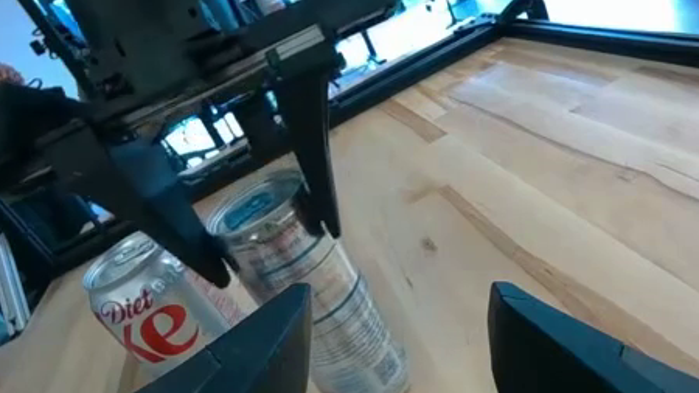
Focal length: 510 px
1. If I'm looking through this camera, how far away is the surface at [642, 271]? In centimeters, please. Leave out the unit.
27.6
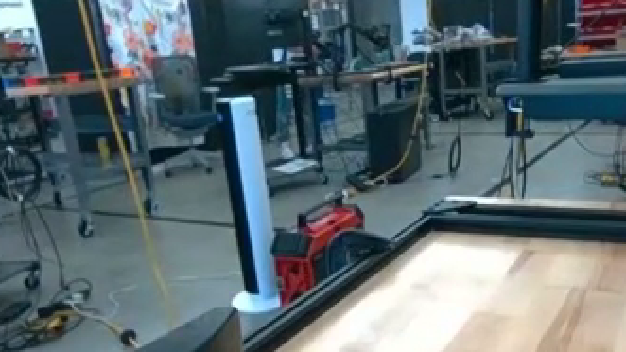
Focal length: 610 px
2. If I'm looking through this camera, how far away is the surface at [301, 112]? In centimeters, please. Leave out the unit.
461.3
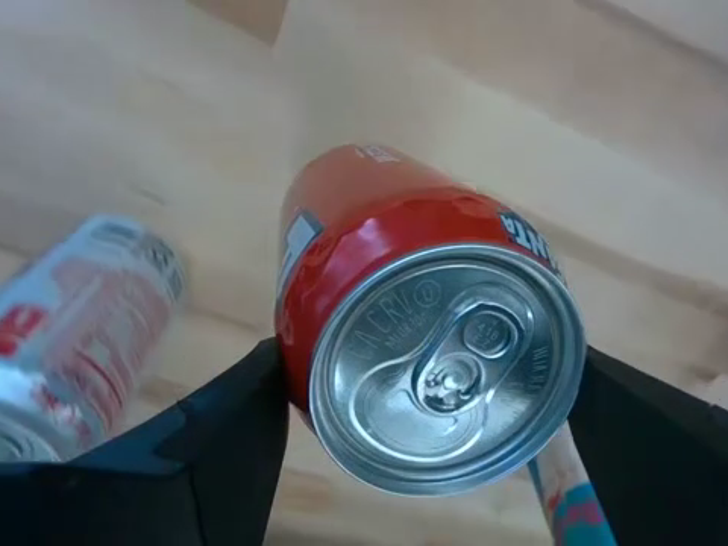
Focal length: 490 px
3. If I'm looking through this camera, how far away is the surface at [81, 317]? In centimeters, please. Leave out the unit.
17.7
